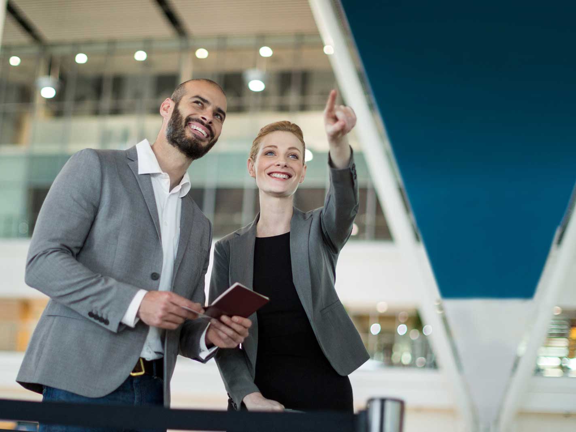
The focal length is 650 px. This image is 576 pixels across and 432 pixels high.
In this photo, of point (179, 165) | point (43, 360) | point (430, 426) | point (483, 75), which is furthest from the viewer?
point (430, 426)

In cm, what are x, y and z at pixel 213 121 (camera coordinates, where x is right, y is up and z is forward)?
(-36, 45, 315)

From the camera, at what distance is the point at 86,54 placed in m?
23.0

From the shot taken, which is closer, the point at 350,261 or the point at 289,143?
the point at 289,143

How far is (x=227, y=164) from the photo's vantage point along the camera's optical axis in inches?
835

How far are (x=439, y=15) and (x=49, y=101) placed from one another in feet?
56.0

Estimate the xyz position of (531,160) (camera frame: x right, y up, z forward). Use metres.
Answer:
(3.93, 0.89, 10.48)

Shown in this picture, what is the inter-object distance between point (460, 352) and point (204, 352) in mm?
10323

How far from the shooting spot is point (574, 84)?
9.75 metres

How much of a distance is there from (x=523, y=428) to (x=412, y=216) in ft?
23.8

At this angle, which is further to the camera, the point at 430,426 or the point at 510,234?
the point at 430,426

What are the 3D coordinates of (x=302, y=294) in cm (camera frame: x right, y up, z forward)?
(7, -36, 306)

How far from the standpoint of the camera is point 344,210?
3.09 m

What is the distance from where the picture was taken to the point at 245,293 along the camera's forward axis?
8.38 ft

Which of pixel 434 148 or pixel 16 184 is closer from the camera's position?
pixel 434 148

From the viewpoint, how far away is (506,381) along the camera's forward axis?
1242cm

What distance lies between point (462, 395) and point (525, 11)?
7.33 m

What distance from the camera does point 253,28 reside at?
2132cm

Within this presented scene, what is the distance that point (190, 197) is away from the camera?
3.40m

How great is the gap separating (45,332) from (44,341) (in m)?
0.05

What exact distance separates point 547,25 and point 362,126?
3.27m

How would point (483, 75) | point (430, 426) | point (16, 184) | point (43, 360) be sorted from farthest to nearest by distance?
point (16, 184) > point (430, 426) > point (483, 75) > point (43, 360)

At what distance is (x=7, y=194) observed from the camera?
22051 millimetres
